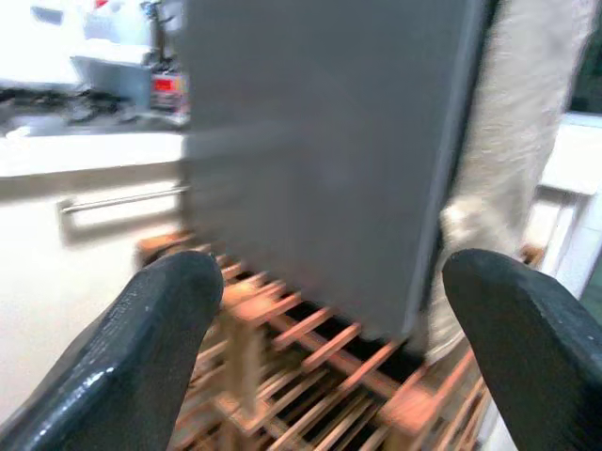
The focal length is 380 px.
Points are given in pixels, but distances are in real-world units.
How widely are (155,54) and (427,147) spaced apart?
0.770 meters

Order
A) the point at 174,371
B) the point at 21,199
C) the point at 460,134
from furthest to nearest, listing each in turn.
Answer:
the point at 21,199
the point at 460,134
the point at 174,371

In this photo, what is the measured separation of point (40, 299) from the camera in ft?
1.769

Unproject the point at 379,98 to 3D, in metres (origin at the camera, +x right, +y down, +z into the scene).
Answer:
(0.067, -0.121, 0.359)

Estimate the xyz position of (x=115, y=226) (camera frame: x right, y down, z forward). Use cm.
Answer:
(-30.0, -0.2, 59.9)

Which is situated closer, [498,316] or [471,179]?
[498,316]

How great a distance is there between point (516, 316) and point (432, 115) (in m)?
0.292

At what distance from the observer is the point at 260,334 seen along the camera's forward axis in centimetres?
49.5

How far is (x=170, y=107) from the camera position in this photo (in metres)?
0.883

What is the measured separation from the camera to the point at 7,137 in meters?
0.509

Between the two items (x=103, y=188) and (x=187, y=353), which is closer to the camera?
(x=187, y=353)

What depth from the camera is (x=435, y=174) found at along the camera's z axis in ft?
1.141

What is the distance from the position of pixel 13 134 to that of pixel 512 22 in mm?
601

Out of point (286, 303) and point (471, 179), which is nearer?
point (471, 179)

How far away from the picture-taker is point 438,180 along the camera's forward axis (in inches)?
13.71

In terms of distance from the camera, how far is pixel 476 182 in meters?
0.353

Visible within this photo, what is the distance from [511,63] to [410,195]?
13.8cm

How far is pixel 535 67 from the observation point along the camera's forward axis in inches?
14.66

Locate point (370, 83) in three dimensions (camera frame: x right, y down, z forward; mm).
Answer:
(58, -135, 361)

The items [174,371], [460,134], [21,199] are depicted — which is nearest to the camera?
[174,371]

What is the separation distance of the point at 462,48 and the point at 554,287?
0.950ft

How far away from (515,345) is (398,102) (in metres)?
0.311

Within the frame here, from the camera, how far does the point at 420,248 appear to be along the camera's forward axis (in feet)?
1.229
